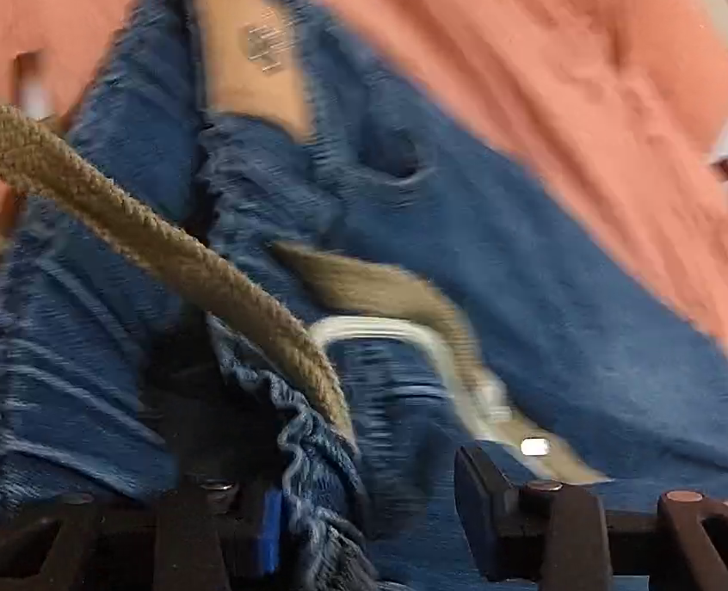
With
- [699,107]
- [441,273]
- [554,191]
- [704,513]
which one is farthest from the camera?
[699,107]

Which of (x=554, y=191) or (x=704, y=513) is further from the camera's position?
(x=554, y=191)

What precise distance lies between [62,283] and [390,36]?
0.259 metres

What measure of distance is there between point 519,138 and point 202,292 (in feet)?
1.150

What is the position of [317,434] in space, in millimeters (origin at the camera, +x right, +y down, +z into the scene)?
(-10, 29, 131)

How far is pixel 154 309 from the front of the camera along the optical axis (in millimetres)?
138

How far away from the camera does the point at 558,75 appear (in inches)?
26.06

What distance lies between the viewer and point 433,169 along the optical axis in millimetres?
287

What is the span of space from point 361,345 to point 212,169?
6.5 cm

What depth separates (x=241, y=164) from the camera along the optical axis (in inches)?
7.18

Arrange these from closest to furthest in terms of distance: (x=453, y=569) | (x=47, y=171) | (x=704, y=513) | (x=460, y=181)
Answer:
(x=704, y=513) → (x=47, y=171) → (x=453, y=569) → (x=460, y=181)

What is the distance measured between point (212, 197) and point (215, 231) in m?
0.013

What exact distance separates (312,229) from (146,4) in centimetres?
9.6

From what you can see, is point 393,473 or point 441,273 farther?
point 441,273

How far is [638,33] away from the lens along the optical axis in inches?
43.51

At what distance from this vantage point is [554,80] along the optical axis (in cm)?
63.9

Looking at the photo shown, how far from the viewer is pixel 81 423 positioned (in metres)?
0.112

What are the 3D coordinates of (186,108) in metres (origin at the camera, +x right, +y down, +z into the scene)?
(-0.054, -0.056, 0.182)

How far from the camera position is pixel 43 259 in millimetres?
123

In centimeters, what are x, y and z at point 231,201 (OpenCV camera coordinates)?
(-3.7, -2.6, 17.4)

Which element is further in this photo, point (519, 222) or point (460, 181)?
point (519, 222)

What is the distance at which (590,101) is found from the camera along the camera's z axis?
28.78 inches

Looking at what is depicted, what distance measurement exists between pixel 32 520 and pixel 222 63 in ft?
0.523
